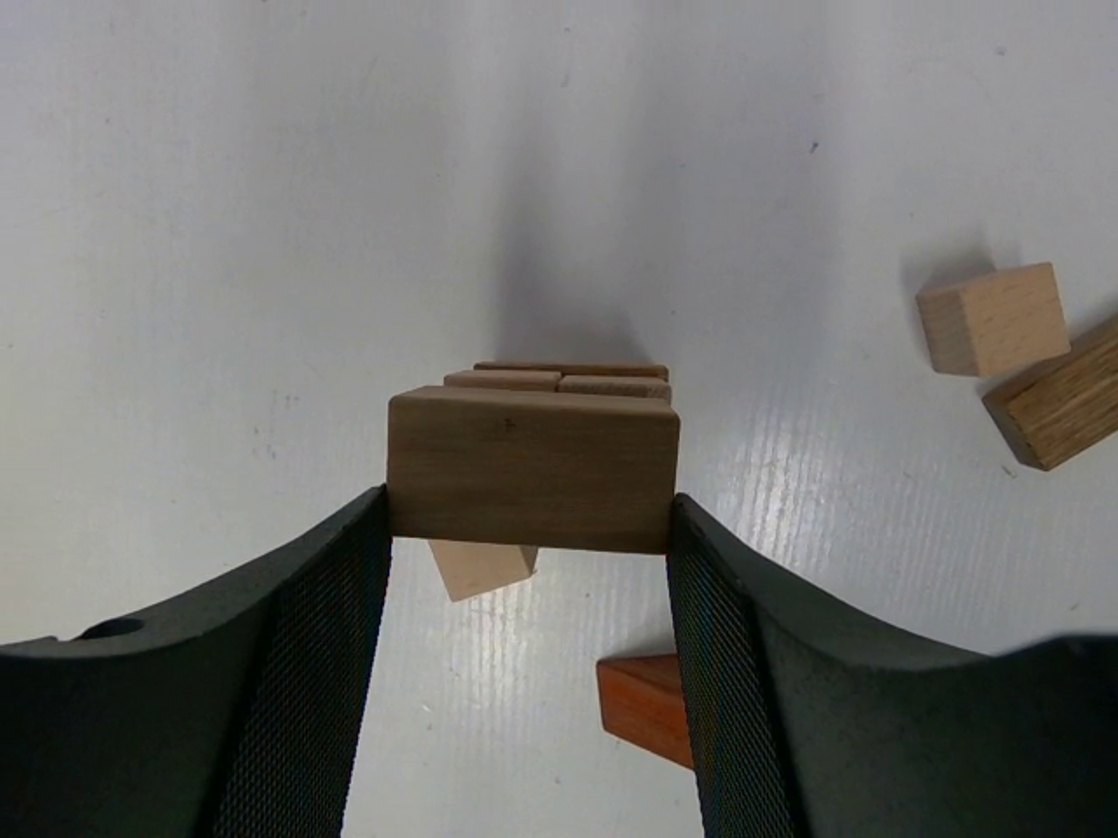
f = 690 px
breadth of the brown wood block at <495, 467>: 0.031 m
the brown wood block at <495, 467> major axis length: 0.058 m
